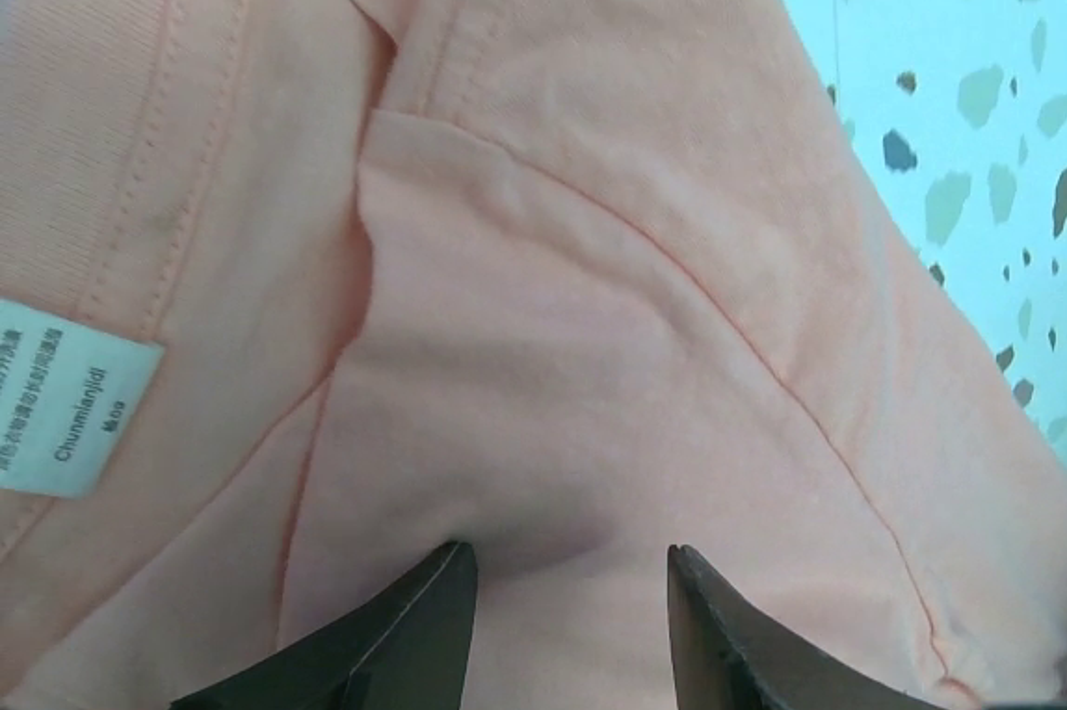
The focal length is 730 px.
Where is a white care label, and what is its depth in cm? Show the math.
Pixel: (71, 378)
Edge pixels: (32, 490), (82, 325)
Size in pixels = sqrt((82 - 32)**2 + (490 - 325)**2) = 172 px
Real size ~ 2.7 cm
Depth = focal length * real size / size in pixels = 730 * 2.7 / 172 = 11.5 cm
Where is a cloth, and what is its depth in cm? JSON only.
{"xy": [530, 272], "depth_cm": 15.1}
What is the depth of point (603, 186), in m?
0.155
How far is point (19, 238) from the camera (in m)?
0.104
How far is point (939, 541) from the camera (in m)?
0.260
